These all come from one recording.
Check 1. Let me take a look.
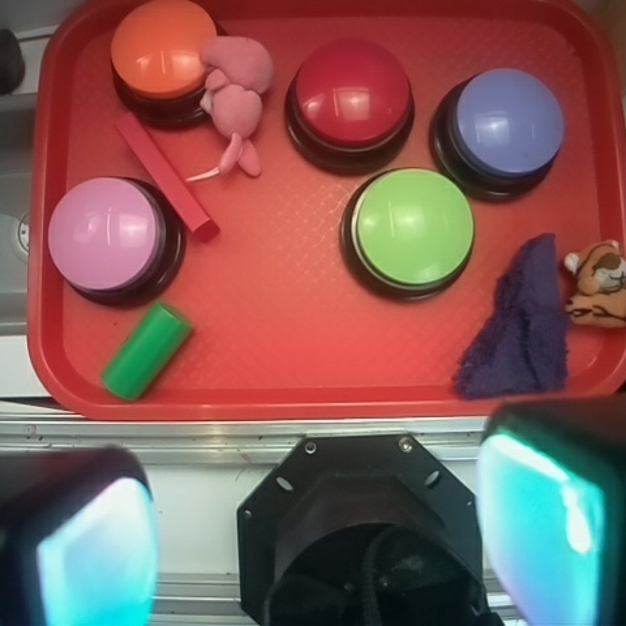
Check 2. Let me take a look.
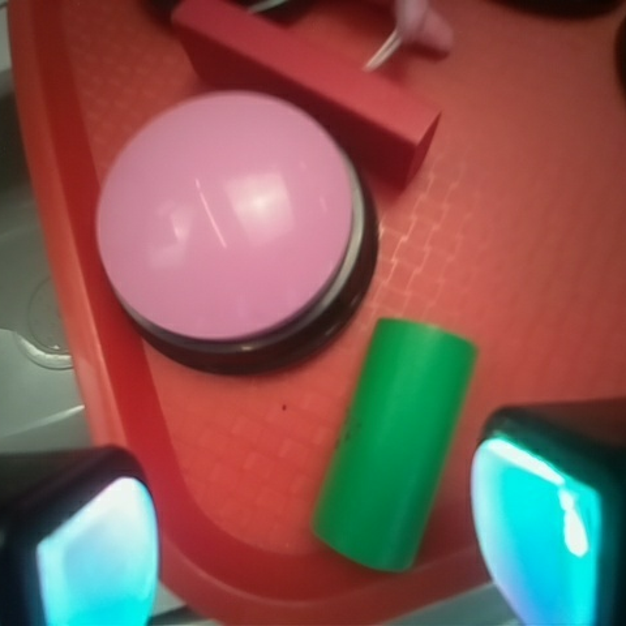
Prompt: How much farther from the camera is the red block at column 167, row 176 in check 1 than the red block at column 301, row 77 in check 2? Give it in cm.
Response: 14.4 cm.

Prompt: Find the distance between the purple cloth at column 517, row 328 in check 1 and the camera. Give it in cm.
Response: 28.0 cm.

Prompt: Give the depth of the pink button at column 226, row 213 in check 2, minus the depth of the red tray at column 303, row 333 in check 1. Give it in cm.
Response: -18.2 cm.

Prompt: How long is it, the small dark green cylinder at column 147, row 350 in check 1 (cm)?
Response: 6.6 cm.

